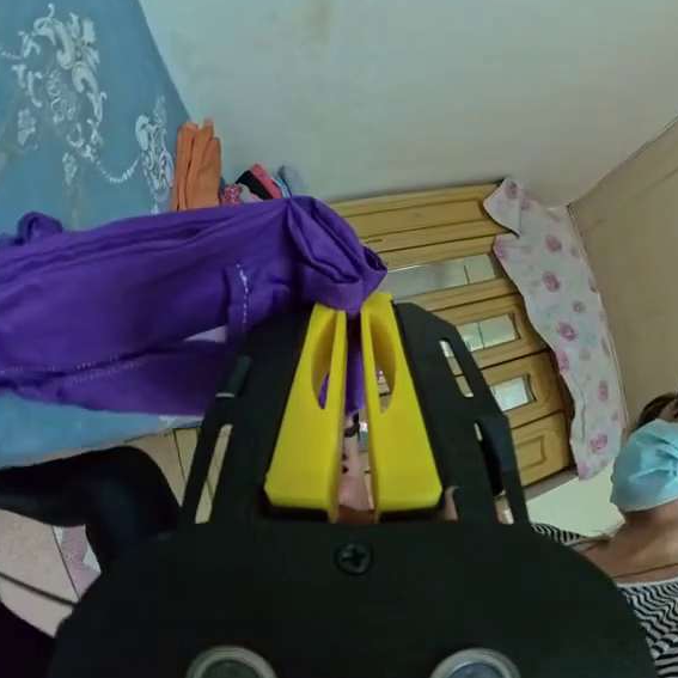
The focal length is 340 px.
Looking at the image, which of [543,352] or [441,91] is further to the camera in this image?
[543,352]

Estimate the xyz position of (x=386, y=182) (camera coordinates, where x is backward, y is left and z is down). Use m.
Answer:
(-2.291, -0.349, -1.154)

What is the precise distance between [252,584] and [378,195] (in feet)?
8.755

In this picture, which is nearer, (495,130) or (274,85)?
(274,85)

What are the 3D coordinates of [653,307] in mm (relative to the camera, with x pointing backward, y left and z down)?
(-2245, -2894, -207)

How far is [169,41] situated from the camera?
0.856 m

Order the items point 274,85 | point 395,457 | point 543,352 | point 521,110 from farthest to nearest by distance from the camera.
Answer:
1. point 543,352
2. point 521,110
3. point 274,85
4. point 395,457

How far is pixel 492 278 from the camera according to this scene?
240.0 centimetres

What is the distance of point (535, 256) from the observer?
7.730ft

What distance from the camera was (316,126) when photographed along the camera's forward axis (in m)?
1.578

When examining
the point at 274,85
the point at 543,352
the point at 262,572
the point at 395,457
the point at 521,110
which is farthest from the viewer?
the point at 543,352

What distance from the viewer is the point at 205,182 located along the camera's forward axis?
1.232 m

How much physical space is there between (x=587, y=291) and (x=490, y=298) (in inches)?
36.93

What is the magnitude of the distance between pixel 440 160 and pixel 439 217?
0.435 m

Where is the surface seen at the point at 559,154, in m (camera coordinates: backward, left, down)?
(-2.156, -1.842, -1.503)

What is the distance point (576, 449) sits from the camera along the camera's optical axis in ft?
6.519

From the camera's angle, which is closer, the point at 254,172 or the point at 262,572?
the point at 262,572

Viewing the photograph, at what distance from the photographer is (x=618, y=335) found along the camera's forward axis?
2.698 m

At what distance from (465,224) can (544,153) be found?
3.056 ft

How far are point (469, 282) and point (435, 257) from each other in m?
0.328

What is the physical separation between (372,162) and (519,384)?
190.2 centimetres

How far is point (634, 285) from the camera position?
2.454 meters

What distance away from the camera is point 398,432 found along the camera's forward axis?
77mm
